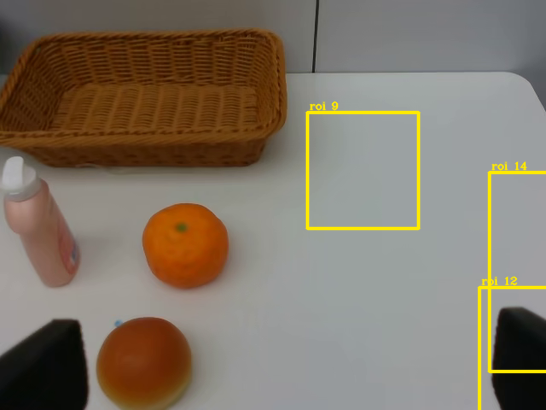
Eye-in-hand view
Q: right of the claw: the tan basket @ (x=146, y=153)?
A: No
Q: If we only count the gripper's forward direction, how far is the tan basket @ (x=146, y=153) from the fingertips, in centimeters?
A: 39.4 cm
